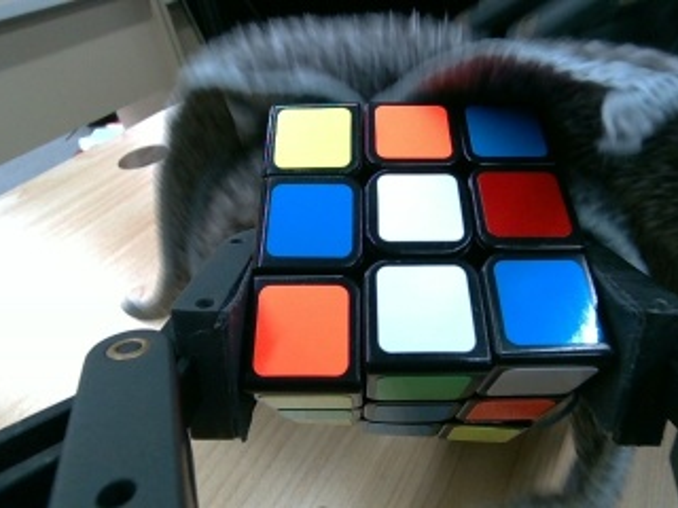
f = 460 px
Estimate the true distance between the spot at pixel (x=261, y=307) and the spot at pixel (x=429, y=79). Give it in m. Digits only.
0.060
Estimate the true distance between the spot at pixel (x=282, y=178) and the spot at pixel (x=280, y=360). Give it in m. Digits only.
0.037
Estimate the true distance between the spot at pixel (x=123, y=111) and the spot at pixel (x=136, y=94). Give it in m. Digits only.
0.334
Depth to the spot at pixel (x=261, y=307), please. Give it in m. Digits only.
0.081
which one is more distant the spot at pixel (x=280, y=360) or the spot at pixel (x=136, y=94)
spot at pixel (x=136, y=94)
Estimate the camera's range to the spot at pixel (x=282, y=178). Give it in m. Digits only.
0.093
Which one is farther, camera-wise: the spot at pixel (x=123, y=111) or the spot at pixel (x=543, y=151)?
spot at pixel (x=123, y=111)
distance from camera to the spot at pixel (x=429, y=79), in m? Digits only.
0.099
